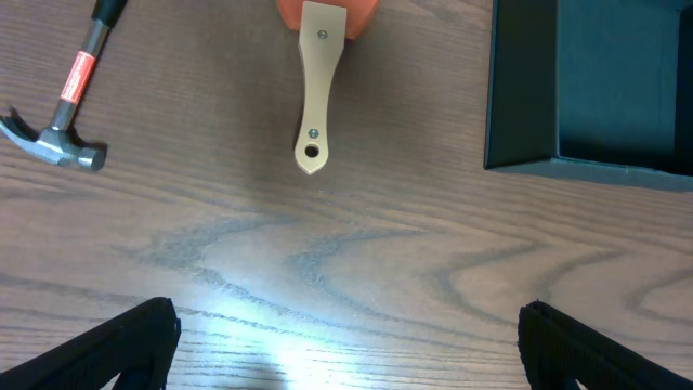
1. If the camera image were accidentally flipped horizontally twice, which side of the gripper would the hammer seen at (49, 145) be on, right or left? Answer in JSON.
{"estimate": "left"}
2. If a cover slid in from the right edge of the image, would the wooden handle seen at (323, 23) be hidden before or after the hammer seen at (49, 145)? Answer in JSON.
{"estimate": "before"}
